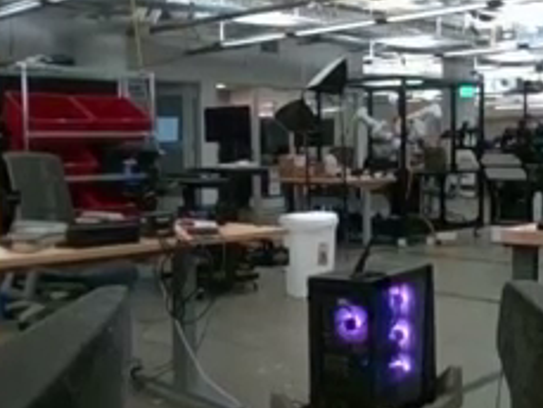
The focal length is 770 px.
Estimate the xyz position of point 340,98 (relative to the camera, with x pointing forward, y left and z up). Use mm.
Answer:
(5153, -454, 708)

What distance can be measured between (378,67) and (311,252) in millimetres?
1573

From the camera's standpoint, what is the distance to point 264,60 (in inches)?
205.64

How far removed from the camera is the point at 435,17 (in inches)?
203.21

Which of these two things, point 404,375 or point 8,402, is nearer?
point 8,402

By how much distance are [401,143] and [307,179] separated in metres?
0.67

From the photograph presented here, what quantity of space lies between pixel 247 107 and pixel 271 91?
12.26 inches

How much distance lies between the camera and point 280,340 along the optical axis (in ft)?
12.75

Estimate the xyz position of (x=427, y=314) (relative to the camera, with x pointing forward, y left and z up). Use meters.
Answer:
(2.781, -0.555, -0.393)

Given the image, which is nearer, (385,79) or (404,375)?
(404,375)

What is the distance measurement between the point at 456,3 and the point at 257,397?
3.13 meters

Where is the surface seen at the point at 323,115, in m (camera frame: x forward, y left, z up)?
(5.121, -0.341, 0.593)

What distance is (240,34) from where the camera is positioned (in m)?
5.17

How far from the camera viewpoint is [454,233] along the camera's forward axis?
16.903 feet

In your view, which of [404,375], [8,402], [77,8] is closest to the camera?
[8,402]

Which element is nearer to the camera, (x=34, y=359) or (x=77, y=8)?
(x=34, y=359)

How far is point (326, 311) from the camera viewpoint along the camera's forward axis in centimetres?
260.7

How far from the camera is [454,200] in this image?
5148mm

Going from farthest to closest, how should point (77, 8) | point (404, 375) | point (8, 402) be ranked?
point (77, 8), point (404, 375), point (8, 402)

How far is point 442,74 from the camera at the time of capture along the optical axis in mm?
5188

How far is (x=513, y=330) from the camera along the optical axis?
4.02 inches

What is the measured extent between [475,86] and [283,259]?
1.71m

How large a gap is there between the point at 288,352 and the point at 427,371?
107.2cm
